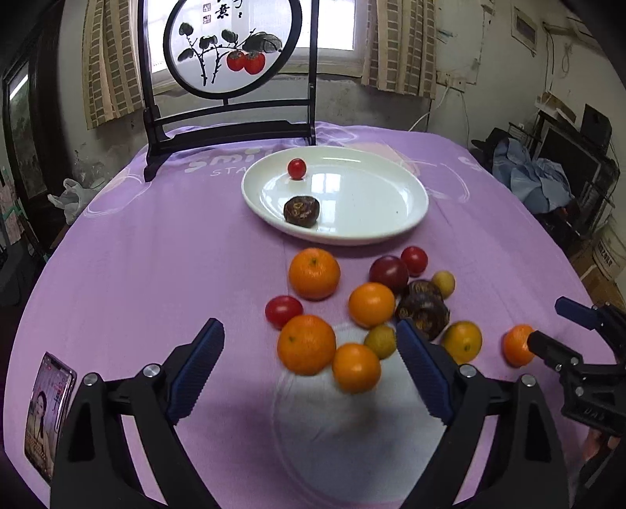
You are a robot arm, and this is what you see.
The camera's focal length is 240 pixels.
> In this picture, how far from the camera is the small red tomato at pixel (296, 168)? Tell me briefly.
Measured from the camera, the small red tomato at pixel (296, 168) is 34.4 centimetres away.
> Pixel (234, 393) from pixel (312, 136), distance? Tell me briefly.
The distance from pixel (234, 393) to pixel (312, 136) is 42.5 centimetres.
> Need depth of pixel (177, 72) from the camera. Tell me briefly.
Along the camera's viewing axis, pixel (177, 72) is 33.5 centimetres out.
